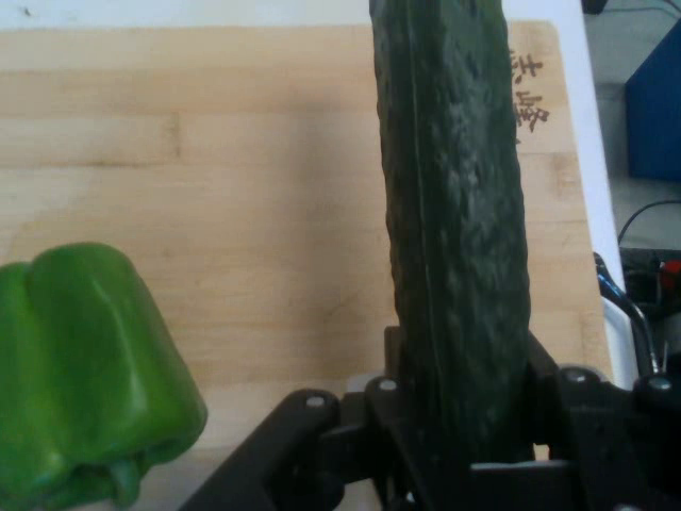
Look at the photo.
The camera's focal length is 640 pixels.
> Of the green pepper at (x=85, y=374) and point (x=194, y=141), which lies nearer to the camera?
The green pepper at (x=85, y=374) is nearer the lens.
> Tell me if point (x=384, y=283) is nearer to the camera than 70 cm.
Yes
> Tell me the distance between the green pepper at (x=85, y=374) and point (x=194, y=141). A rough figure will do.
Around 12 cm.
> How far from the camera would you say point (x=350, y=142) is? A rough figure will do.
Roughly 29 cm.
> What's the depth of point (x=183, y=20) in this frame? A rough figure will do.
It's roughly 30 cm from the lens.
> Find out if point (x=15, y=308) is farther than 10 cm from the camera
Yes
